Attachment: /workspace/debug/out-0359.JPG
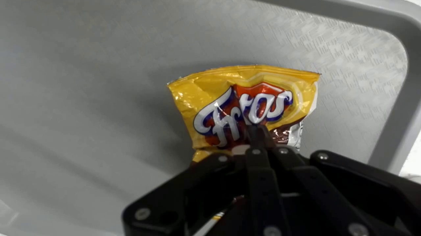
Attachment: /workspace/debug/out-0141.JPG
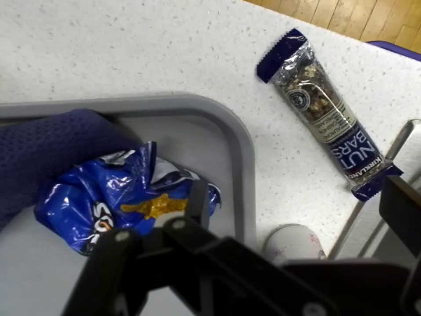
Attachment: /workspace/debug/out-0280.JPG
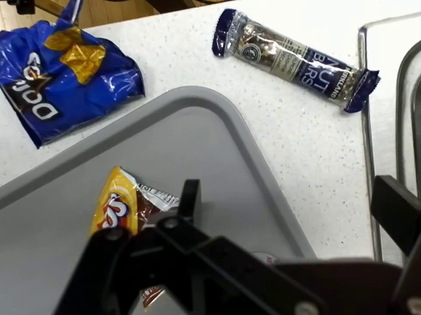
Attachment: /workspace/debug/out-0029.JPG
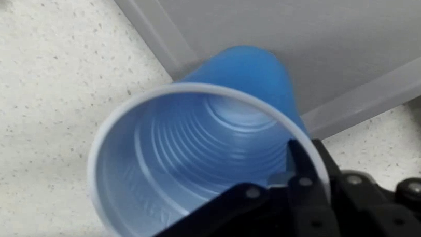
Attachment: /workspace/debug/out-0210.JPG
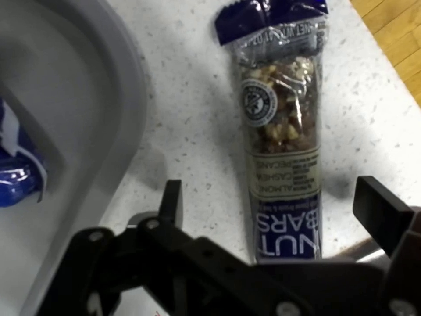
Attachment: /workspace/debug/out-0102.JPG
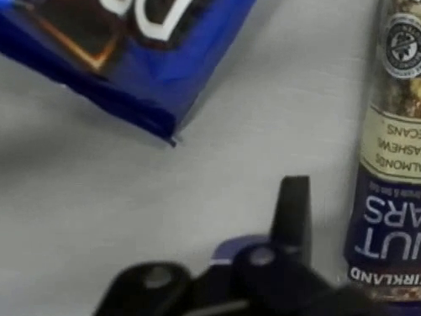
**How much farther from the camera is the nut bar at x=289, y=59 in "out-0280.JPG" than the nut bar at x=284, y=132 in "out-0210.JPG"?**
15.5 cm

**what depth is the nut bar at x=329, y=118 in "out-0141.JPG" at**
approx. 25.1 cm

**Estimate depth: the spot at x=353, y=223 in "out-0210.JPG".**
approx. 17.4 cm

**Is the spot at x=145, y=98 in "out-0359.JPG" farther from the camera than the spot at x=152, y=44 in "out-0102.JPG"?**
yes

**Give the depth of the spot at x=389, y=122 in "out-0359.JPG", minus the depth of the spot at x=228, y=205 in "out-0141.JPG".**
-9.2 cm

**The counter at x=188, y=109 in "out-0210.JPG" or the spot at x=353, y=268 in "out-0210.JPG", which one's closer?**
the spot at x=353, y=268 in "out-0210.JPG"

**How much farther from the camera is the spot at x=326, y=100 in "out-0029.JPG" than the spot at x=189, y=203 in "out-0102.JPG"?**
5.5 cm

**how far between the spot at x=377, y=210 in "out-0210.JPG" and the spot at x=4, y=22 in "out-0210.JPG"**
approx. 18.4 cm

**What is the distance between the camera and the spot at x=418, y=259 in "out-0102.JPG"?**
approx. 21.8 cm

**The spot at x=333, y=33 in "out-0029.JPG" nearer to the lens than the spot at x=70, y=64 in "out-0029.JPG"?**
yes

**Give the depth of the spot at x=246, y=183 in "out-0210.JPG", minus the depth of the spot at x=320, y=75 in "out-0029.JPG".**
-11.4 cm

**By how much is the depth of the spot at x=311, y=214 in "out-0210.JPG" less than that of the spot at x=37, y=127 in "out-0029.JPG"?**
19.4 cm

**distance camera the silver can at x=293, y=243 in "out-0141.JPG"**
approx. 29.0 cm

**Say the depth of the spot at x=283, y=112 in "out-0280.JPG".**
approx. 32.1 cm

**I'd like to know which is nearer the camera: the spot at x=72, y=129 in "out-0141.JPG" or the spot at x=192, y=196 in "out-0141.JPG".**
the spot at x=192, y=196 in "out-0141.JPG"

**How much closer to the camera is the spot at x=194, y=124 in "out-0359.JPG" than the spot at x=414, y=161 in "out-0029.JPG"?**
12.6 cm

